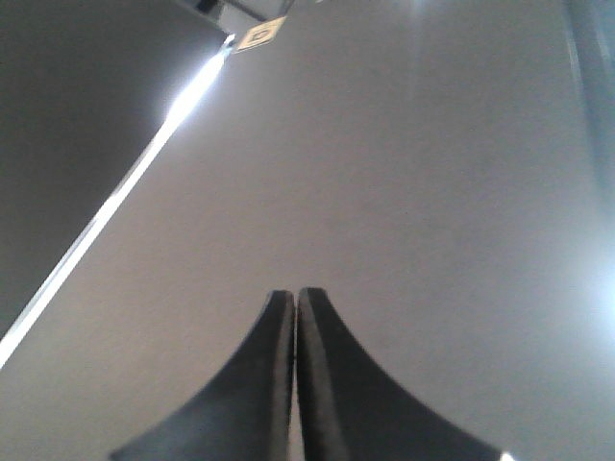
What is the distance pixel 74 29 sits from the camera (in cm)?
75.6

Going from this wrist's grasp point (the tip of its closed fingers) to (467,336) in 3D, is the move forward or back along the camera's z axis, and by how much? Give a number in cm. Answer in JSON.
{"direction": "forward", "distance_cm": 20.1}

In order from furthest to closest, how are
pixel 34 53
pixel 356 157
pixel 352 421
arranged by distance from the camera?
1. pixel 34 53
2. pixel 356 157
3. pixel 352 421

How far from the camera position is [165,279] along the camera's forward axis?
52.4 cm

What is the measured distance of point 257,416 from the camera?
6.6 centimetres

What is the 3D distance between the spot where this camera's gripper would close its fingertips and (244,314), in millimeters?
399

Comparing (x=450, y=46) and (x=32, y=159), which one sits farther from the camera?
(x=32, y=159)

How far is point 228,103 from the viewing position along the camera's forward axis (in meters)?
0.674

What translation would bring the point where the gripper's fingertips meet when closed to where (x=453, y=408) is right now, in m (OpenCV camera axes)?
(0.099, 0.099, 0.188)

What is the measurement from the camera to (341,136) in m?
0.441

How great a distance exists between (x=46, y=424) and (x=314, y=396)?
0.512 m

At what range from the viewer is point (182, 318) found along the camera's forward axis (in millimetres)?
494

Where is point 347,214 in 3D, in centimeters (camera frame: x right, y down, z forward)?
(4.5, 0.6, 43.2)

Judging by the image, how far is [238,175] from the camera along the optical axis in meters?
0.495

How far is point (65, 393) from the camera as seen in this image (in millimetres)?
511

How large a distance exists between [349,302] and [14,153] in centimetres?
62.9

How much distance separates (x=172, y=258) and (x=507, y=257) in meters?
0.352

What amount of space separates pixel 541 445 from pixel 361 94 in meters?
0.311

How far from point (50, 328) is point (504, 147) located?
1.799 ft

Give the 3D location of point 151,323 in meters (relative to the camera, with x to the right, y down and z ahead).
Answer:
(-0.153, 0.120, 0.499)

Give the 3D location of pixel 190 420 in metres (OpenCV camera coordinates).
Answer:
(-0.015, 0.029, 0.065)

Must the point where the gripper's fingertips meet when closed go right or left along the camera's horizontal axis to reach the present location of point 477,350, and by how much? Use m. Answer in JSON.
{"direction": "right", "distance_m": 0.117}

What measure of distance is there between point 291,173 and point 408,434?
15.55 inches

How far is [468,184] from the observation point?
1.299 feet

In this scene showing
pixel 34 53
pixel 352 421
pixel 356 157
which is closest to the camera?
pixel 352 421

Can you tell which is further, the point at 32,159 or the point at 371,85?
the point at 32,159

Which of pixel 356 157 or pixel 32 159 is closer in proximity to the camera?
pixel 356 157
